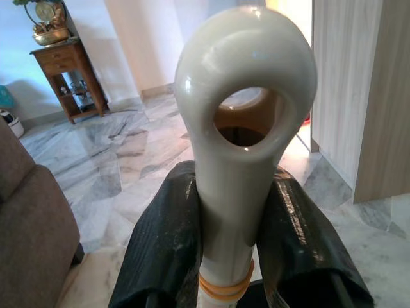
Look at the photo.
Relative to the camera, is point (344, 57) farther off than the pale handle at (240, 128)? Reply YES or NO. YES.
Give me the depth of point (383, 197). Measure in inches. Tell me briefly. In camera coordinates, point (383, 197) has a depth of 39.8in.
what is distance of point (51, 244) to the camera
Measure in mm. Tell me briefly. Along the camera's viewing axis, point (51, 244) is 856mm out.
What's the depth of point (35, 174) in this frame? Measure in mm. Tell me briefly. Along the camera's viewing axis, point (35, 174) is 873mm out.
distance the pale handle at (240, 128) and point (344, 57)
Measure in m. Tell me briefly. Taking depth into account, the pale handle at (240, 128) and point (344, 57) are 0.987m apart.
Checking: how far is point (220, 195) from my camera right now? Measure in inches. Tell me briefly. Point (220, 195) has a depth from the camera of 2.6in.
